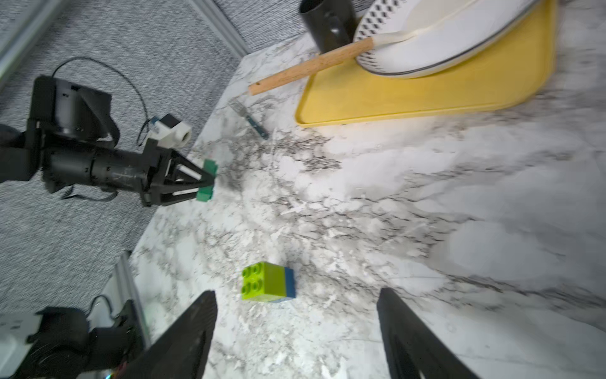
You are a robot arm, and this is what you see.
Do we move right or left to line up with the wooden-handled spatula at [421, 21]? Right.
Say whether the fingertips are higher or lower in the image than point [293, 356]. The fingertips are higher in the image.
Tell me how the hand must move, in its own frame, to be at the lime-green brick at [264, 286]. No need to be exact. 1 inch to the left / 4 inches down / 4 inches forward.
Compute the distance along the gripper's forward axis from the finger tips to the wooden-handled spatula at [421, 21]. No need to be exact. 12 inches.
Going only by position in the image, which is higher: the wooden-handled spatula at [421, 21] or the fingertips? The wooden-handled spatula at [421, 21] is higher in the image.
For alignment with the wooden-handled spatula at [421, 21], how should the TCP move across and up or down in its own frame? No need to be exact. 7 inches to the right / 6 inches up.
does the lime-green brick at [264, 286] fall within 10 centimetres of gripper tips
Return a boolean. False
